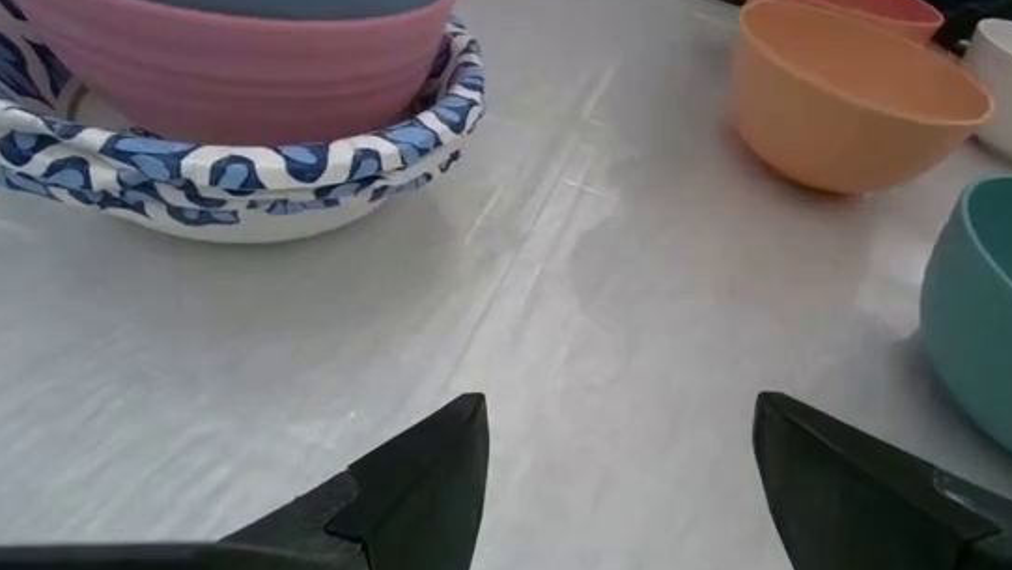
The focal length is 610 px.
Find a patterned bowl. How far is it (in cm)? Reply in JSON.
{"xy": [51, 144], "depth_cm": 17.1}
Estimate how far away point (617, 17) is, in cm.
53.3
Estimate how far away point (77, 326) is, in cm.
20.1
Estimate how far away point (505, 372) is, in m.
0.226
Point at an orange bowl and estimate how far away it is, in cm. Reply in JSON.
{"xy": [861, 105], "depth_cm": 32.6}
